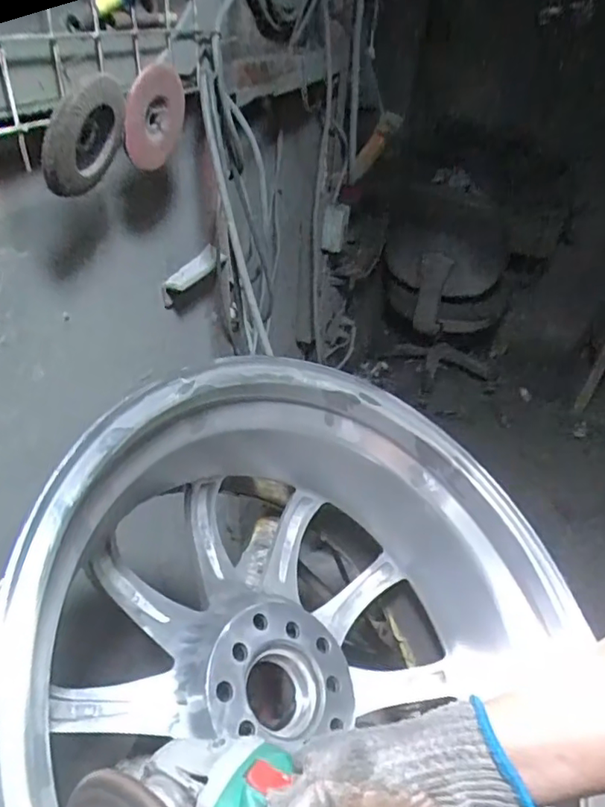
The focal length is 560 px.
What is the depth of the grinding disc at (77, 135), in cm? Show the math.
Endpoints: (115, 79), (53, 193)
Physical size ≈ 10.8 cm
Apparent size = √((115 - 53)² + (193 - 79)²) = 130 px
Distance from the camera = focal length · physical size / apparent size = 560 · 10.8 / 130 = 46.5 cm
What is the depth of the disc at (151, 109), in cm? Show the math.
Endpoints: (158, 61), (150, 171)
Physical size ≈ 10.9 cm
Apparent size = √((158 - 150)² + (171 - 61)²) = 110 px
Distance from the camera = focal length · physical size / apparent size = 560 · 10.9 / 110 = 55.5 cm
